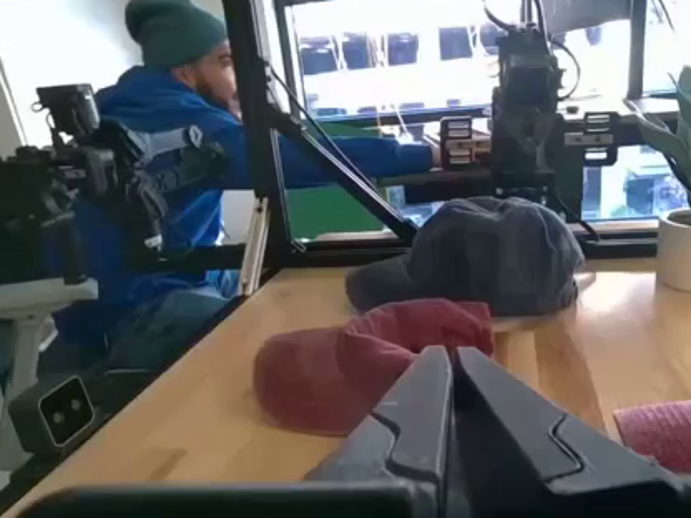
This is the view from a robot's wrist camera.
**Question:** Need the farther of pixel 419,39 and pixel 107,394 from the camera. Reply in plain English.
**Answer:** Pixel 419,39 is farther.

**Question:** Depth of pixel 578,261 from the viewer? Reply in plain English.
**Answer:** 55.1 centimeters, roughly.

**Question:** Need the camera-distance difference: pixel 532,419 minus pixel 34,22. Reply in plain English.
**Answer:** Close to -257.6 centimeters.

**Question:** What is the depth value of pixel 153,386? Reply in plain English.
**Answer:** That's 51.2 centimeters.

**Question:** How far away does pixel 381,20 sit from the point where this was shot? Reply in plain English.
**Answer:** 335.2 centimeters or so.

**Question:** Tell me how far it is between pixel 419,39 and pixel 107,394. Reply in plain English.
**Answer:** Looks like 323.1 centimeters.

